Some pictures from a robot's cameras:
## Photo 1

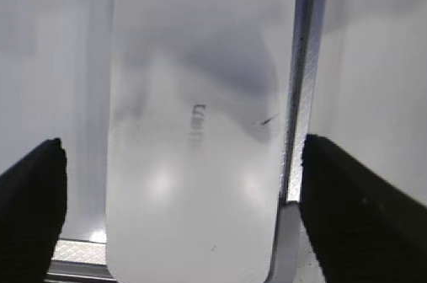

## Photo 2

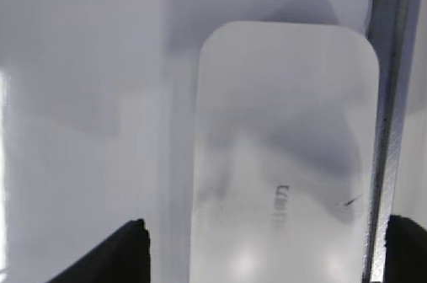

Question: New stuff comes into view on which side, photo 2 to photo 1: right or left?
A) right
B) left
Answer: A) right

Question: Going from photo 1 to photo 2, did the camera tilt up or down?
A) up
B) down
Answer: A) up

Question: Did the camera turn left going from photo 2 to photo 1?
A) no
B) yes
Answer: A) no

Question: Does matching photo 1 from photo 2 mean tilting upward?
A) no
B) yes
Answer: A) no

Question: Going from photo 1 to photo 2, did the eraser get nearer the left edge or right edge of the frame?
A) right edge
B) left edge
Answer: A) right edge

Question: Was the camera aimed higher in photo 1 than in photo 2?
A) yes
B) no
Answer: B) no

